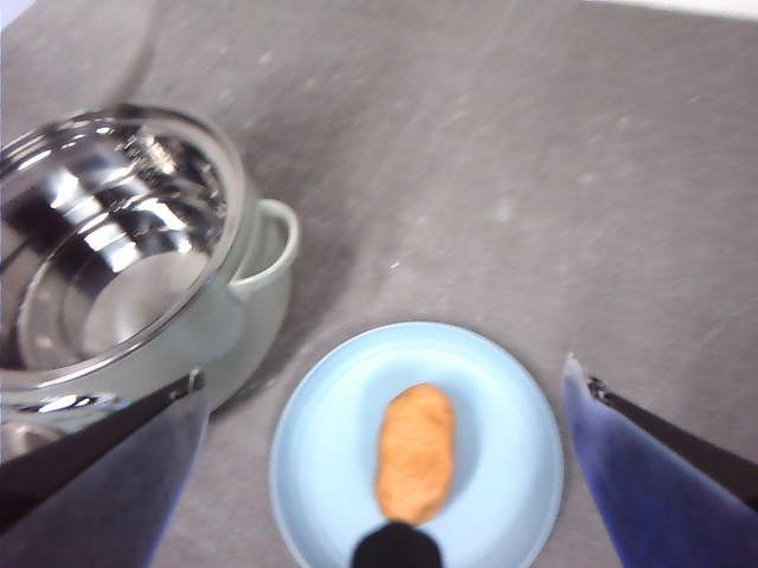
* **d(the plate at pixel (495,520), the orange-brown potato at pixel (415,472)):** 0.08m.
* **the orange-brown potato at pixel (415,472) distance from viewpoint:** 0.33m.
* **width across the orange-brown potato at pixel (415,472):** 0.05m.
